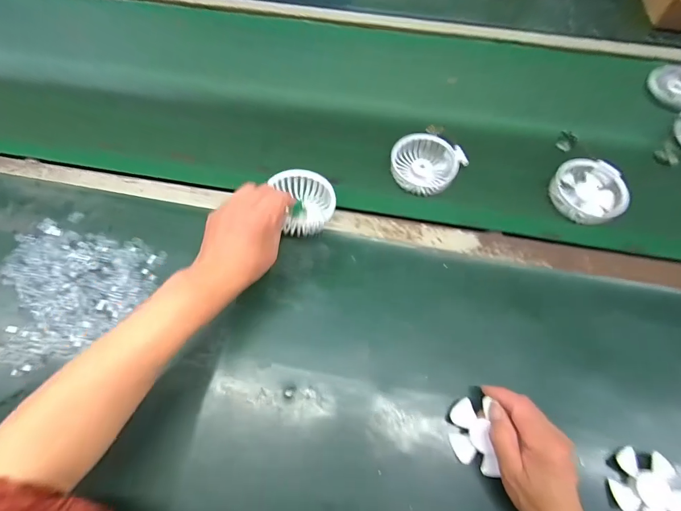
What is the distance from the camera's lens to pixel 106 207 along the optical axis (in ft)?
1.596

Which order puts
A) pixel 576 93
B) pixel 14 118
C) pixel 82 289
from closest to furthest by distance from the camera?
pixel 82 289 < pixel 576 93 < pixel 14 118

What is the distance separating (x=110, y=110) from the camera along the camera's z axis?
0.768 metres

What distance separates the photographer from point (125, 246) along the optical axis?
0.461 metres

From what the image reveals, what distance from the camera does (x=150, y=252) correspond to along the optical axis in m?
0.460

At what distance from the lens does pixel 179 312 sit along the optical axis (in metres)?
0.319

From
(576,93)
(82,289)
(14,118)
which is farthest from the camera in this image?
(14,118)

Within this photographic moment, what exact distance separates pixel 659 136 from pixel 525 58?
248 millimetres

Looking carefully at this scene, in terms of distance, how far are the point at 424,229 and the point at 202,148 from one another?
612mm

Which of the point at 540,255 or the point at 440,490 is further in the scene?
the point at 540,255

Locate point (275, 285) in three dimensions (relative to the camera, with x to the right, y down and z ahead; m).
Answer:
(-0.080, 0.037, 0.444)

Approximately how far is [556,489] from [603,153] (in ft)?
1.821

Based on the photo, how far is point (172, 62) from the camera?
2.424 ft

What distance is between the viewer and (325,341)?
42.5cm

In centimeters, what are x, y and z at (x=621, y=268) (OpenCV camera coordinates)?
(34.5, 1.6, 44.4)

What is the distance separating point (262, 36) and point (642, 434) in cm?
85.4

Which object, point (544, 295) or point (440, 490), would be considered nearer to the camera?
point (440, 490)

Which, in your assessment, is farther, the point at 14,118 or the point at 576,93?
the point at 14,118

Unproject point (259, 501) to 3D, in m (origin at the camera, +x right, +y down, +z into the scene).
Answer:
(-0.080, 0.240, 0.354)

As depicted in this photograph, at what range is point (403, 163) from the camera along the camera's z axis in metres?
0.521

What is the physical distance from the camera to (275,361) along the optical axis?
1.354ft

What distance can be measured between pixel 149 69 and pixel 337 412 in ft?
2.524

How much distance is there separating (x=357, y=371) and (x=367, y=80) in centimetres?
55.7
